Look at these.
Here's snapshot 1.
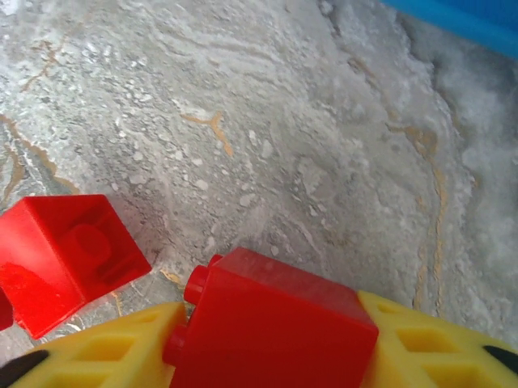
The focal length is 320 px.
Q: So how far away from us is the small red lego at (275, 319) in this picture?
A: About 7.0 centimetres
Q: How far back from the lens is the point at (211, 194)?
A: About 10.3 centimetres
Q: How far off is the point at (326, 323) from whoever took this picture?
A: About 6.9 centimetres
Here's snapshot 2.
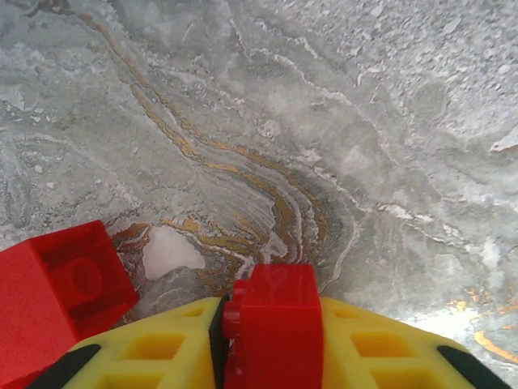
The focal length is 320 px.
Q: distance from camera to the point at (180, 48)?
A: About 10.2 centimetres
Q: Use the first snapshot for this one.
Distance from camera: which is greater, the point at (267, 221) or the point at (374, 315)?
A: The point at (267, 221)
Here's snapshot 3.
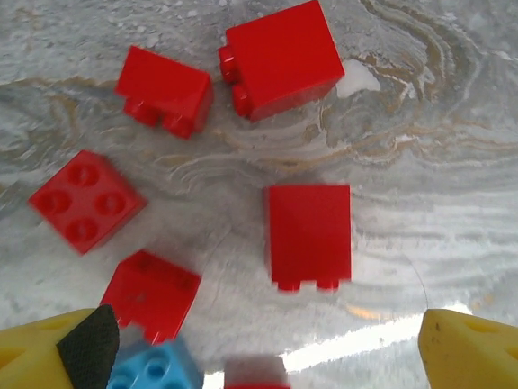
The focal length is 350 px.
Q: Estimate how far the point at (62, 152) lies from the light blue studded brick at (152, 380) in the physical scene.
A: About 10.7 centimetres
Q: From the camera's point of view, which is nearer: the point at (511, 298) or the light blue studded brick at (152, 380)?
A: The light blue studded brick at (152, 380)
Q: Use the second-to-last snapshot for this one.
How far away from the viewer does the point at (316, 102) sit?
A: About 10.0 centimetres
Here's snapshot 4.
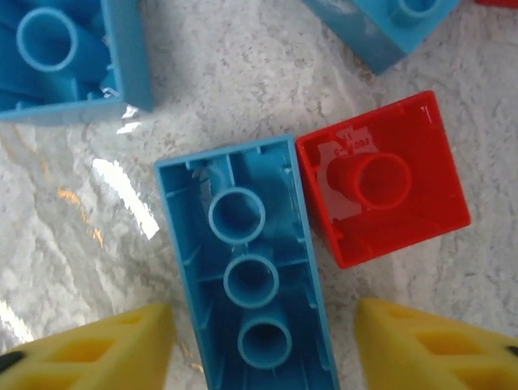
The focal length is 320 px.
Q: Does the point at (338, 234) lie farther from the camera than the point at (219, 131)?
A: No
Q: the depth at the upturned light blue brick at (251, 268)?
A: About 8.8 centimetres
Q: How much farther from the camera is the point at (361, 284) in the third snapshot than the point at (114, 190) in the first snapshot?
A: 6.2 centimetres
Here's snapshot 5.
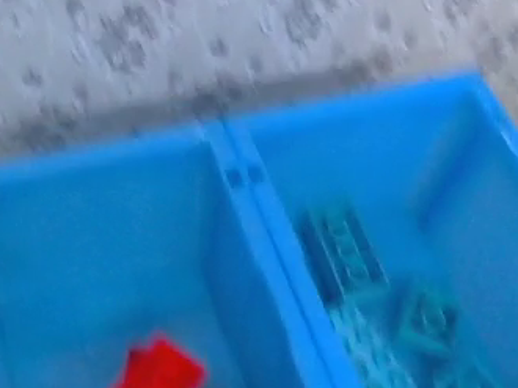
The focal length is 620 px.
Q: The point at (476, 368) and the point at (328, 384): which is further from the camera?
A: The point at (476, 368)
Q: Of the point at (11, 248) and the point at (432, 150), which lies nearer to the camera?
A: The point at (11, 248)
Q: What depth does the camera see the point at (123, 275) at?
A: About 37.7 centimetres
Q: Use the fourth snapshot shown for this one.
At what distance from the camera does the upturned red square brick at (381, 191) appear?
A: About 7.7 centimetres
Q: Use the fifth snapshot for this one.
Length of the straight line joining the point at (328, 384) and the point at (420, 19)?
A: About 28.9 centimetres
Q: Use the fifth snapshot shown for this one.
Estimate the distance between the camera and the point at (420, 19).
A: About 44.2 centimetres
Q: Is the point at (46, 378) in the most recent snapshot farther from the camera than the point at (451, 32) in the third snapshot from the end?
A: Yes
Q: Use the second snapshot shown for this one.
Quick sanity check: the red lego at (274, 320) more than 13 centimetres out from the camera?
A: No
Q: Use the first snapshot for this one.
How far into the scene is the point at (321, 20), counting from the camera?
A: About 9.6 centimetres
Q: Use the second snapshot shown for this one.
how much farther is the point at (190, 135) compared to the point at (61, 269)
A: About 2.1 centimetres
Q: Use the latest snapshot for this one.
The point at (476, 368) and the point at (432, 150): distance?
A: About 13.2 centimetres
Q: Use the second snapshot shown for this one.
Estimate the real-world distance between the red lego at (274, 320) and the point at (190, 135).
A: About 6.4 centimetres
